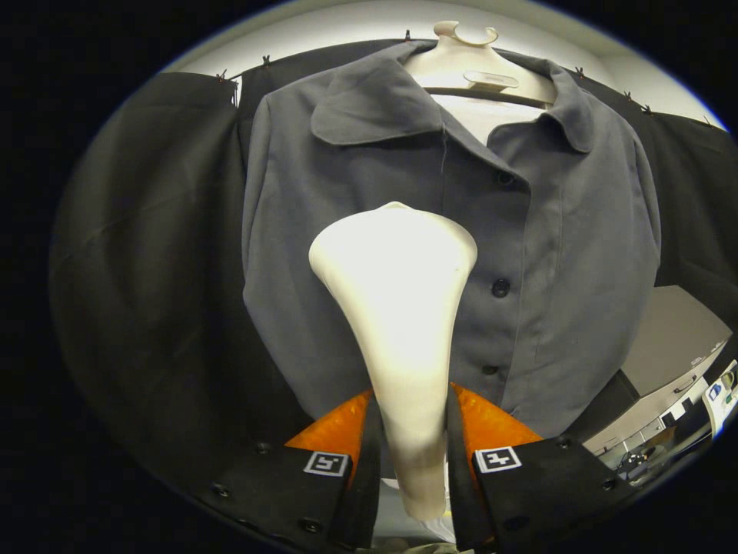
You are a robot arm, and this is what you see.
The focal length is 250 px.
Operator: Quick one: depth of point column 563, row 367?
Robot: 21.8cm
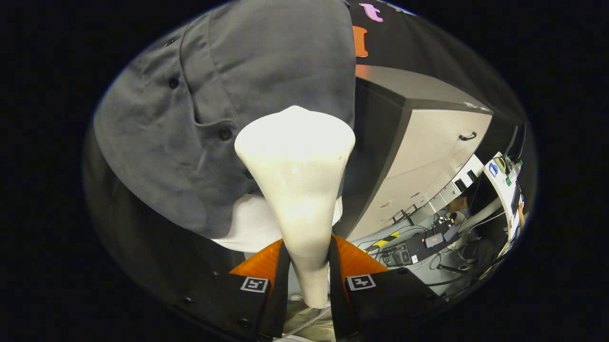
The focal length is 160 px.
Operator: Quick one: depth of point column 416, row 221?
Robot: 104.0cm
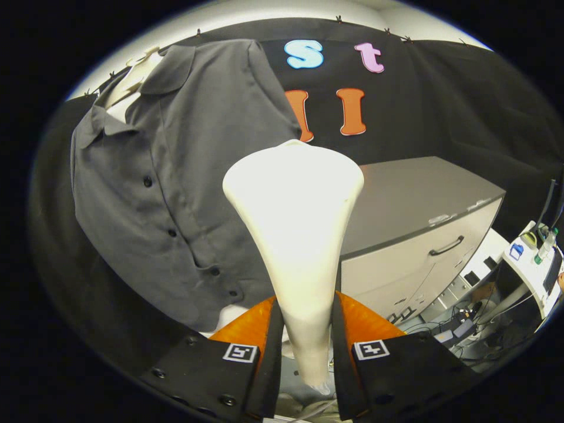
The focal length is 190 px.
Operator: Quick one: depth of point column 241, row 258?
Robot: 34.0cm
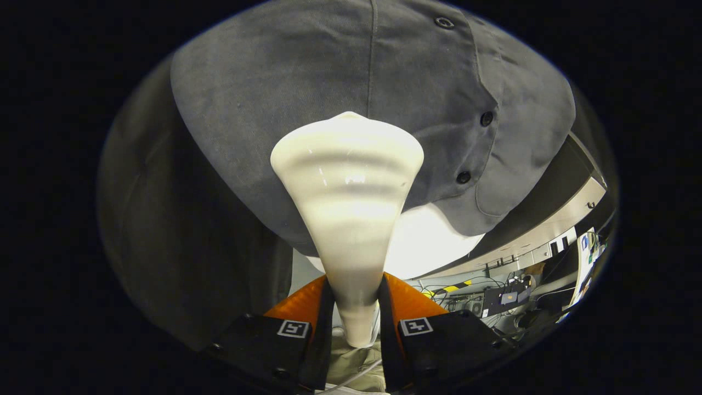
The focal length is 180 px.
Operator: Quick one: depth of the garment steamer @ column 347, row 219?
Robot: 11.6cm
